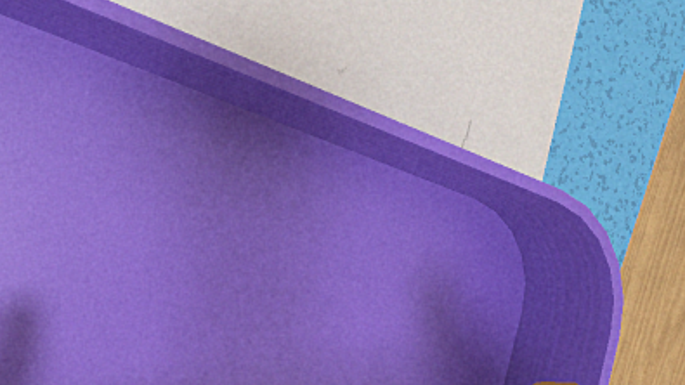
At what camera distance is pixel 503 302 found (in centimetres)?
22.4

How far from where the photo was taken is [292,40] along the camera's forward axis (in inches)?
7.54

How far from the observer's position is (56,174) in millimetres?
160

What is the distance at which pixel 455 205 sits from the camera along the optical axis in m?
0.21

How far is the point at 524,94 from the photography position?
0.23 m

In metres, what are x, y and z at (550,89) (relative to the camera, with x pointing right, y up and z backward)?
(0.067, 0.034, -0.236)

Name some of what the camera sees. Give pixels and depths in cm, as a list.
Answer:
- tray (92, 229): 16.4 cm

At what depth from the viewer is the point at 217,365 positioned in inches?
7.08

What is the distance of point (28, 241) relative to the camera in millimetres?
157

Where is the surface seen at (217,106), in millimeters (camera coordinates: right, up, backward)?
(-33, 22, -178)

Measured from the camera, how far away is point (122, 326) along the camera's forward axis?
6.60 inches
